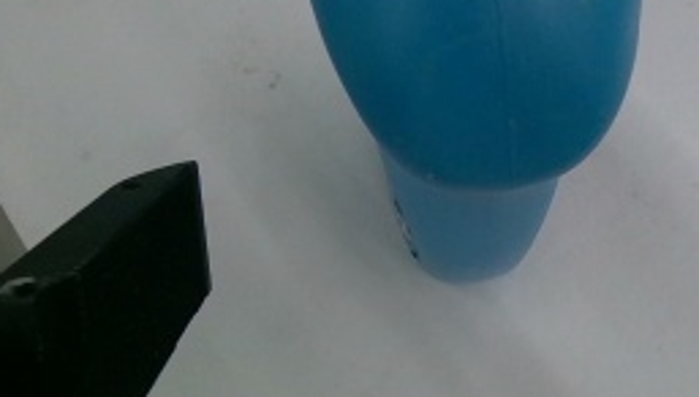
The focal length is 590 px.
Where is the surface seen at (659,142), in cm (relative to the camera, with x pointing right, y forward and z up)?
(12.5, 22.5, 2.2)

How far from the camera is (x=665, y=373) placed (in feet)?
0.677

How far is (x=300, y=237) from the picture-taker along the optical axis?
0.794ft

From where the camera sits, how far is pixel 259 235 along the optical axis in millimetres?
245

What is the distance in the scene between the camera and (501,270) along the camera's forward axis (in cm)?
20.9

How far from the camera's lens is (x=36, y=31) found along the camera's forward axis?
28.9cm

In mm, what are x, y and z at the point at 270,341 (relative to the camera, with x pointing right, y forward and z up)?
(-29, 234, -54)

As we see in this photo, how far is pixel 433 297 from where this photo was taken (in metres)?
0.227

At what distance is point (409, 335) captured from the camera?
22.6 centimetres

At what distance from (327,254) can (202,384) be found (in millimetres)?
67

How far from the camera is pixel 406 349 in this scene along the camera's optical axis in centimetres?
22.4

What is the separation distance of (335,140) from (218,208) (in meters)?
0.056

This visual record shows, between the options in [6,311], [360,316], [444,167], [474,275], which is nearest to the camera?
[6,311]

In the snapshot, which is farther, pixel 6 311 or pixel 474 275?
pixel 474 275

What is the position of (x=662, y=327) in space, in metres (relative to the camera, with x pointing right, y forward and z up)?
(0.115, 0.210, -0.048)

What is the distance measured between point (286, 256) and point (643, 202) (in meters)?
0.142

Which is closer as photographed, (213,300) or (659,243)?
(659,243)

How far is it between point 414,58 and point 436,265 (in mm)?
133

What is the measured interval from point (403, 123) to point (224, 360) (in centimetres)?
17.4

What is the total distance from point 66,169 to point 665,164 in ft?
0.822

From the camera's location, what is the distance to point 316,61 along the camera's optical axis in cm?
26.0

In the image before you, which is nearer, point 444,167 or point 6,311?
point 6,311

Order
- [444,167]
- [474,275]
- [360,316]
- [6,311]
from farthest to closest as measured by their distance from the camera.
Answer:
[360,316]
[474,275]
[444,167]
[6,311]
